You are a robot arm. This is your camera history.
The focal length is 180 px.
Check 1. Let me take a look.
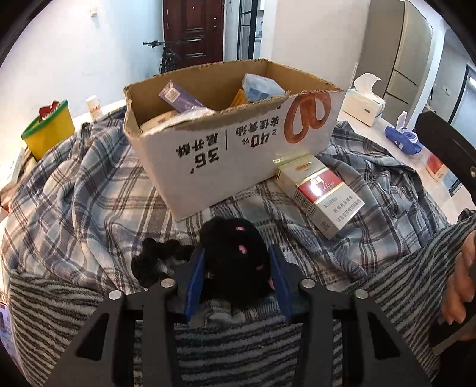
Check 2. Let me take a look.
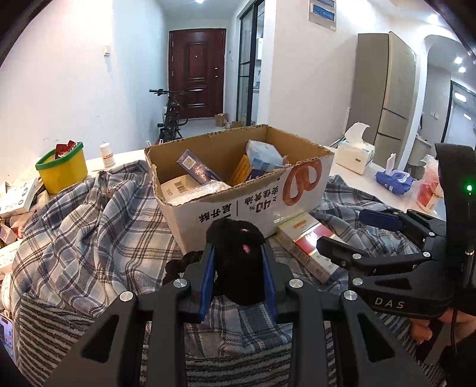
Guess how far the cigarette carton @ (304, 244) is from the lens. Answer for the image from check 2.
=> ~0.192 m.
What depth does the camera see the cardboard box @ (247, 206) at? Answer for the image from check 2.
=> ~0.170 m.
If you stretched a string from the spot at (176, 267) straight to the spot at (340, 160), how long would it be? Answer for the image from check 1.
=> ~0.228 m.
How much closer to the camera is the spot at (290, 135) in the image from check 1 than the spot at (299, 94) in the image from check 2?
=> 1.223 m.
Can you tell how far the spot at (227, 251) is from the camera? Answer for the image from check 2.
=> ~0.108 m.
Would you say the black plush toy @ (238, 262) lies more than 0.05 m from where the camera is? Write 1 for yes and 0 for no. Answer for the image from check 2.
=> 1
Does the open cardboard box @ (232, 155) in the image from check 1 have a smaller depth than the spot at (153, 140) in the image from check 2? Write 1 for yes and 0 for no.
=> 1
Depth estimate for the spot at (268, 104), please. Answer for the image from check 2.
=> ~1.435 m.
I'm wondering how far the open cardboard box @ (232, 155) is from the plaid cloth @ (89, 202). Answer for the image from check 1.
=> ~0.155 m.
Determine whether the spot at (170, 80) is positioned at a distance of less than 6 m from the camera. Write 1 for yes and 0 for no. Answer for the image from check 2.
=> 1
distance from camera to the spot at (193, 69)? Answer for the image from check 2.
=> ~3.045 m.
